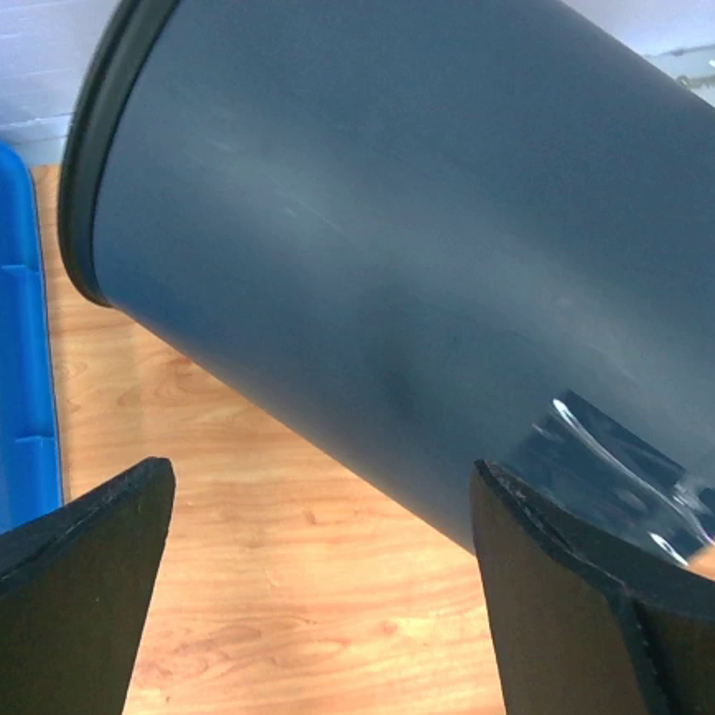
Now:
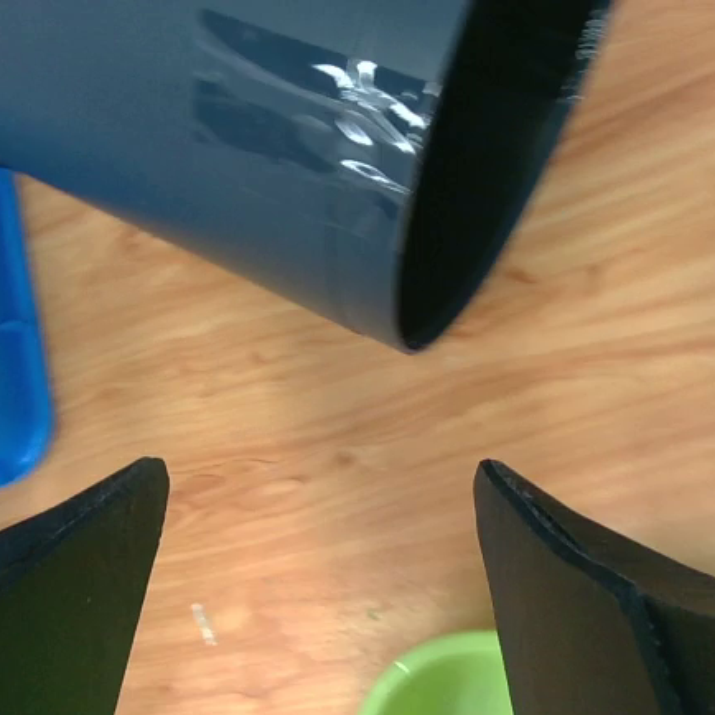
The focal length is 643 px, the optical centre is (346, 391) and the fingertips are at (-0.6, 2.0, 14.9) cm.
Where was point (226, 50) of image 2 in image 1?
[575, 423]
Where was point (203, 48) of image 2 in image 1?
[552, 415]
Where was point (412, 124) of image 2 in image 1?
out of view
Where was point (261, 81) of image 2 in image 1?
[597, 454]
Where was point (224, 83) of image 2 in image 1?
[560, 444]
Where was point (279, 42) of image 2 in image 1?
[628, 438]
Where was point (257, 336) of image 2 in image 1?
[314, 497]
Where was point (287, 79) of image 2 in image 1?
[622, 463]
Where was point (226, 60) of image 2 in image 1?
[571, 429]
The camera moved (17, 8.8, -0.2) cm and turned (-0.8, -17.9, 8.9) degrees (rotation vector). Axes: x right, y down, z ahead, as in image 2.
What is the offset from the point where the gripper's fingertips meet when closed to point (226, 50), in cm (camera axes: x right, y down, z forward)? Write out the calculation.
Match in image 1: (575, 423)
Lens distortion: small
Corrected for the turn = (575, 423) rotated by (0.8, 17.9, -8.9) degrees = (841, 359)
Shift in x = 841 - 226 = 615 px
Pixels from centre = 841 - 346 = 495 px
Depth = (focal length · move right - pixels from centre · move ahead) / shift = (643 · 17 - 495 · (-0.2)) / 615 = (10931 - (-99)) / 615 = 11030 / 615 = 17.9 cm
Right of the camera = (x - centre x) · depth / focal length = (226 - 346) · 17.9 / 643 = -3.3 cm
Down from the camera = (y - centre y) · depth / focal length = (50 - 391) · 17.9 / 643 = -9.5 cm
From the fingertips = (right, down, depth) - fingertips = (-3.3, -9.5, 17.9) - (-0.6, 2.0, 14.9) = (-2.7, -11.5, 3.0) cm
Between the fingers? no
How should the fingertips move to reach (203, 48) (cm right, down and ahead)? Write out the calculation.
Match in image 1: (552, 415)
Lens distortion: small
Corrected for the turn = (552, 415) rotated by (0.8, 17.9, -8.9) degrees = (807, 354)
Shift in x = 807 - 203 = 604 px
Pixels from centre = 807 - 346 = 461 px
Depth = (focal length · move right - pixels from centre · move ahead) / shift = (643 · 17 - 461 · (-0.2)) / 604 = (10931 - (-92.2)) / 604 = 11023.2 / 604 = 18.3 cm
Right of the camera = (x - centre x) · depth / focal length = (203 - 346) · 18.3 / 643 = -4.1 cm
Down from the camera = (y - centre y) · depth / focal length = (48 - 391) · 18.3 / 643 = -9.8 cm
From the fingertips = (right, down, depth) - fingertips = (-4.1, -9.8, 18.3) - (-0.6, 2.0, 14.9) = (-3.5, -11.8, 3.4) cm
Between the fingers? no
